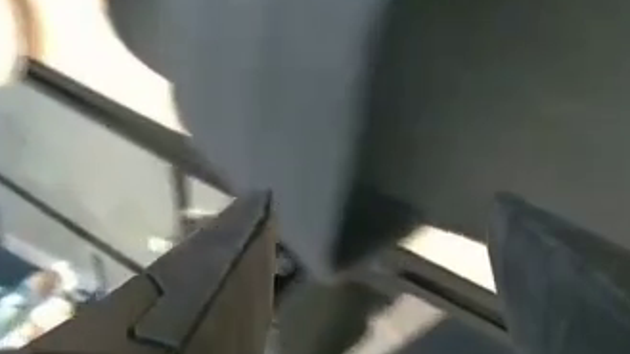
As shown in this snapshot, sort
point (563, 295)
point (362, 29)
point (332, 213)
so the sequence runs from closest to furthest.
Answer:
point (563, 295)
point (362, 29)
point (332, 213)

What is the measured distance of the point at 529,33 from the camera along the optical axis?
14.3 cm

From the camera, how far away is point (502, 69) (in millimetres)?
151

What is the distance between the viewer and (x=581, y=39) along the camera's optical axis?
0.140 metres

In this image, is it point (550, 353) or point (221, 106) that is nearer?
point (550, 353)

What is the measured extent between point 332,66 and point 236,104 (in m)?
0.035

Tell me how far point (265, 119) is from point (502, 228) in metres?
0.062

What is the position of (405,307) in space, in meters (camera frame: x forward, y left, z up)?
(0.228, -0.032, -0.046)

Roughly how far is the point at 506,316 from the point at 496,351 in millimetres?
122

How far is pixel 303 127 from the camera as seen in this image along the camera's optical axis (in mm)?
131

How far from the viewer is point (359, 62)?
0.114 m

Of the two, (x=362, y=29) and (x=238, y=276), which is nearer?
(x=238, y=276)

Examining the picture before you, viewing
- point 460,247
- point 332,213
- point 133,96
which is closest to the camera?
point 332,213

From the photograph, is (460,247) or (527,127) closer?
(527,127)

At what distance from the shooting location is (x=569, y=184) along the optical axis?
164mm

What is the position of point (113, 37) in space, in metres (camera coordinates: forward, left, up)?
(0.256, 0.083, 0.058)

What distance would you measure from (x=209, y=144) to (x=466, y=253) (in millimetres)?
93

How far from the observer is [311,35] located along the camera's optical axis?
0.392 feet

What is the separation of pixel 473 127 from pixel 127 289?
11.2cm

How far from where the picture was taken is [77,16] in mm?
263

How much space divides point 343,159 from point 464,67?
0.153ft

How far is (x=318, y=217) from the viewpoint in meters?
0.141

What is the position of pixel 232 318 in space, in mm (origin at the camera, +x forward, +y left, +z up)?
(80, 10, -17)
